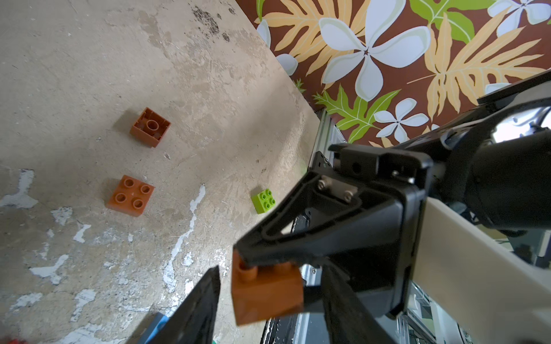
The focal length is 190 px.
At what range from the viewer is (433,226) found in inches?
3.96

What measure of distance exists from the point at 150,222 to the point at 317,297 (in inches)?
8.25

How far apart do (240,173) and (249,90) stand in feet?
0.62

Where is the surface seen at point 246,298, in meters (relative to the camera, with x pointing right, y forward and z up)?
(-0.011, 0.083, -0.053)

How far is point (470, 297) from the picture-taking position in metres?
0.09

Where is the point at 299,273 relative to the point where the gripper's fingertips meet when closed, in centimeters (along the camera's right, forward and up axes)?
(1.2, -0.8, 0.6)

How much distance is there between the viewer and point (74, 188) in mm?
190

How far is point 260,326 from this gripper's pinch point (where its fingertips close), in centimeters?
25.1

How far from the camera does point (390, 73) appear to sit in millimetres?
538

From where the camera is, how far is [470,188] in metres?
0.13

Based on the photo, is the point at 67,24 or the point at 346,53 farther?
the point at 346,53

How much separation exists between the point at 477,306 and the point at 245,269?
0.10 m

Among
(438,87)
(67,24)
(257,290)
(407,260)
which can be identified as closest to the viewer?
(257,290)

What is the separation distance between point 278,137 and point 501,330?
40.2cm

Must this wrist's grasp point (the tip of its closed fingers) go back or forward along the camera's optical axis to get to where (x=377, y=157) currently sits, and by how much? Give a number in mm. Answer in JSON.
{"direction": "forward", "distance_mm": 19}

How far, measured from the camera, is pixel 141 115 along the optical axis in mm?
231

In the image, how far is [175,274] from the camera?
228 millimetres

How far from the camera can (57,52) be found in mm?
211

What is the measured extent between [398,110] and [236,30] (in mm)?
512

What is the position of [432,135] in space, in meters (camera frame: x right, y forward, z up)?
(0.172, 0.209, 0.034)

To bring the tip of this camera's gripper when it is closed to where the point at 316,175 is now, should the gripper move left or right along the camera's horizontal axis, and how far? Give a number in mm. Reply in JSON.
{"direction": "right", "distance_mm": 30}

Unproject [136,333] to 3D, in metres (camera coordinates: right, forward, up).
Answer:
(-0.136, 0.190, -0.152)

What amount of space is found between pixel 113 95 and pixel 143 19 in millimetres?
143

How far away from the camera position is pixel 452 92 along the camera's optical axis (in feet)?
1.69

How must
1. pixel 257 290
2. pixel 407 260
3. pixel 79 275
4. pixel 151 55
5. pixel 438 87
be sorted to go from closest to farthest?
pixel 257 290 → pixel 407 260 → pixel 79 275 → pixel 151 55 → pixel 438 87

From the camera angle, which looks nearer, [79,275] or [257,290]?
[257,290]
